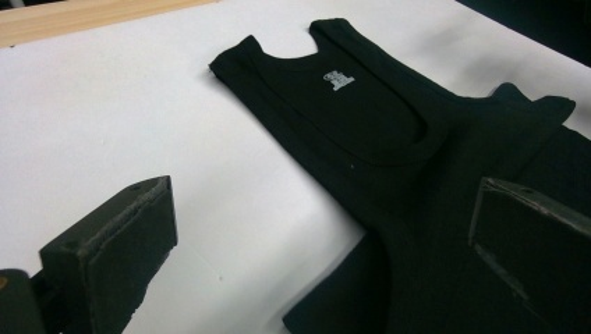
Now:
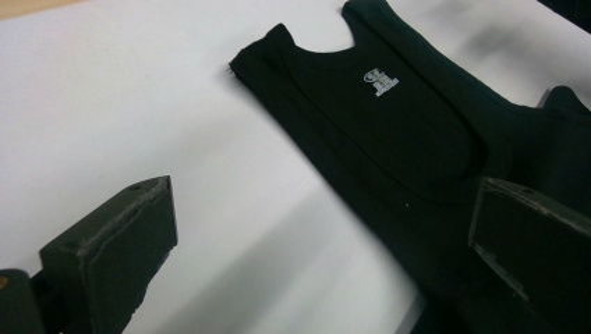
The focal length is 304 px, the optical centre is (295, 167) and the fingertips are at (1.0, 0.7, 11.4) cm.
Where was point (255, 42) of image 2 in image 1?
[230, 49]
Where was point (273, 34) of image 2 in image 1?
[245, 43]
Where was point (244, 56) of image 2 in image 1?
[221, 59]
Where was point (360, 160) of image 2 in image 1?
[314, 135]
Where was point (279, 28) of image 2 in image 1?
[250, 39]
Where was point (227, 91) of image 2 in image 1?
[208, 87]
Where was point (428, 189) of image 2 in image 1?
[372, 156]
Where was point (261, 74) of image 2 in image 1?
[234, 72]
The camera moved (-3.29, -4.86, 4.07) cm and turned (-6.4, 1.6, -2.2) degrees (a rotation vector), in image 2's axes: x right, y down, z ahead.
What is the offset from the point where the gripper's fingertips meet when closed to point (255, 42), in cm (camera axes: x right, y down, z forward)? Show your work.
In image 1: (230, 49)
Lens distortion: small
With the camera's turn undone = (230, 49) rotated by (6.4, -1.6, 2.2) degrees = (223, 4)
Shift in y = 4 - 42 = -38 px
Pixels from centre = 4 - 167 = -163 px
Depth = (focal length * move down - pixels from centre * move ahead) / shift = (304 * (-4.86) - (-163) * 4.07) / (-38) = (-1477.44 - (-663.41)) / (-38) = -814.03 / (-38) = 21.4 cm
Right of the camera = (x - centre x) * depth / focal length = (255 - 295) * 21.4 / 304 = -2.8 cm
Down from the camera = (y - centre y) * depth / focal length = (42 - 167) * 21.4 / 304 = -8.8 cm
Offset = (right, down, depth) - fingertips = (-2.8, -8.8, 21.4) - (1.0, 0.7, 11.4) = (-3.8, -9.5, 10.0) cm
Between the fingers? no
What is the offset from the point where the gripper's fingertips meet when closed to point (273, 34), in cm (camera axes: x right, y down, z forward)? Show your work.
In image 1: (245, 43)
Lens distortion: small
With the camera's turn undone = (245, 43) rotated by (6.4, -1.6, 2.2) degrees = (239, -2)
Shift in y = -2 - 34 = -36 px
Pixels from centre = -2 - 167 = -169 px
Depth = (focal length * move down - pixels from centre * move ahead) / shift = (304 * (-4.86) - (-169) * 4.07) / (-36) = (-1477.44 - (-687.83)) / (-36) = -789.61 / (-36) = 21.9 cm
Right of the camera = (x - centre x) * depth / focal length = (273 - 295) * 21.9 / 304 = -1.6 cm
Down from the camera = (y - centre y) * depth / focal length = (34 - 167) * 21.9 / 304 = -9.6 cm
Offset = (right, down, depth) - fingertips = (-1.6, -9.6, 21.9) - (1.0, 0.7, 11.4) = (-2.6, -10.3, 10.5) cm
Between the fingers? no
